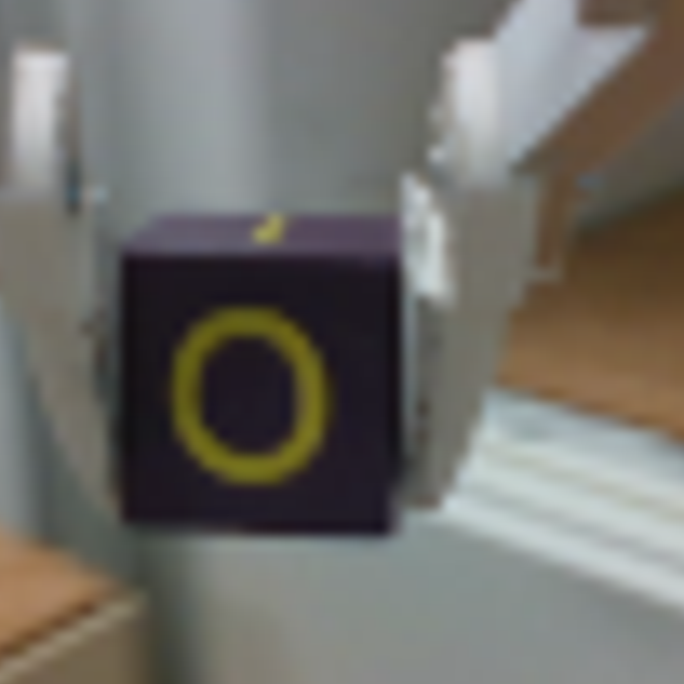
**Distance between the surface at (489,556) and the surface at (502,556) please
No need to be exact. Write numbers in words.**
four millimetres

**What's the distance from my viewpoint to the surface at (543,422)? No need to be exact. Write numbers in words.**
three hundred ninety-six millimetres

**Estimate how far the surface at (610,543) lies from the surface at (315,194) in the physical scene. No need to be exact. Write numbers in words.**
one hundred ninety-four millimetres

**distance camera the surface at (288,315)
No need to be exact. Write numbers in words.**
one hundred ninety-nine millimetres

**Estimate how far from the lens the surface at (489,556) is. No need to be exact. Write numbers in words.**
three hundred seventy millimetres

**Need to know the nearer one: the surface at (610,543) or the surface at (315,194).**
the surface at (610,543)

